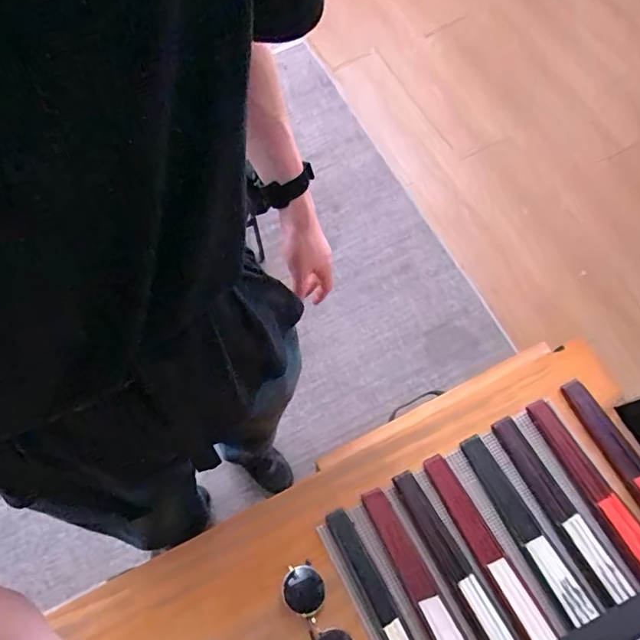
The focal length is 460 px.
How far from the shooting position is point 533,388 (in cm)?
60.7

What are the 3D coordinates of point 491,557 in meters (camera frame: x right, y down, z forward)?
(0.199, 0.276, 0.520)

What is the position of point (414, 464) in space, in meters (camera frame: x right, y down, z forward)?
(0.117, 0.180, 0.561)

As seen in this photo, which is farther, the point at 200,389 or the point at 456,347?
the point at 456,347

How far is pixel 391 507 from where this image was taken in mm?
540

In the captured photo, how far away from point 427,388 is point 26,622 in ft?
4.195

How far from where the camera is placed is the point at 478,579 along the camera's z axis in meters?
0.510

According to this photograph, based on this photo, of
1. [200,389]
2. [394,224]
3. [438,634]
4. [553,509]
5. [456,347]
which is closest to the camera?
[200,389]

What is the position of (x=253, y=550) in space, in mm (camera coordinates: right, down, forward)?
(-83, 290, 545)

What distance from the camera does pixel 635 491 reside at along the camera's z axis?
55.1cm

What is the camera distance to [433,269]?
1.662 m

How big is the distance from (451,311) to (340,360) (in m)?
0.418

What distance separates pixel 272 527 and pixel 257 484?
0.768 m

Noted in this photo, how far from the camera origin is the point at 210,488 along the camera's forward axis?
129.3 centimetres

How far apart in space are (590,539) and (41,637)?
0.560 meters

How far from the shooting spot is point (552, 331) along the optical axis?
1.654 meters

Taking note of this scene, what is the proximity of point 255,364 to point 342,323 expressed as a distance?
108.1 cm

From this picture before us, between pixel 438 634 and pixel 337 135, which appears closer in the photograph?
pixel 438 634

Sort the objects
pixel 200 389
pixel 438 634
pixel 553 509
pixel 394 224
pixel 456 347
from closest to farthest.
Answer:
pixel 200 389 → pixel 438 634 → pixel 553 509 → pixel 456 347 → pixel 394 224

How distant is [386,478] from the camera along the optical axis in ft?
1.814

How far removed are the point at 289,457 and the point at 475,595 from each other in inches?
34.88

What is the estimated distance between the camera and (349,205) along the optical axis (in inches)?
69.16

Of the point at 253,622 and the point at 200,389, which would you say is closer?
the point at 200,389
